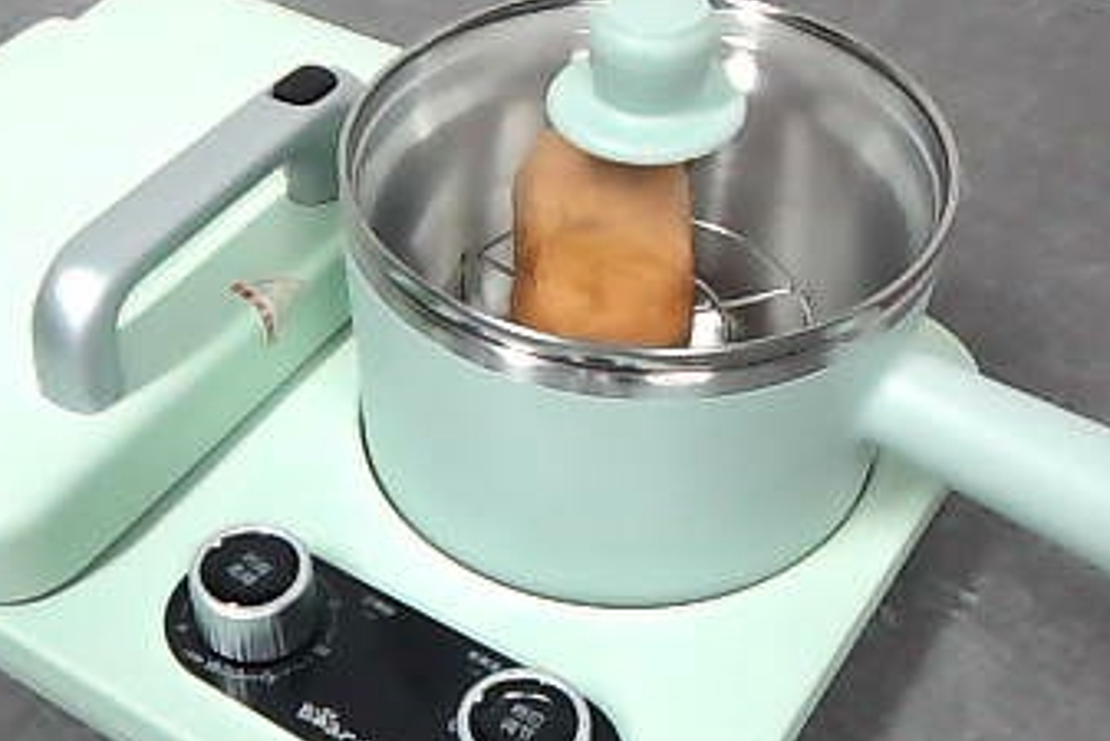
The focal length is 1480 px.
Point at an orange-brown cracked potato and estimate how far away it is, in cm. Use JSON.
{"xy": [601, 228], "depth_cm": 38.0}
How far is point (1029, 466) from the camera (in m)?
0.35
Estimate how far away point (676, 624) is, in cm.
39.8
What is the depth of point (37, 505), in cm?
39.5
